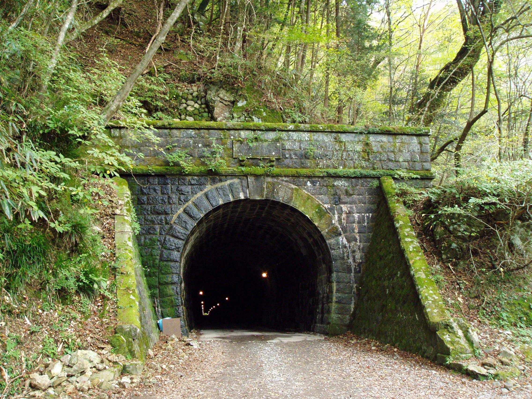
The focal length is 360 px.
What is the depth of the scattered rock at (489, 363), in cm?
473.4
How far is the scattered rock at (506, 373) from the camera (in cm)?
456.2
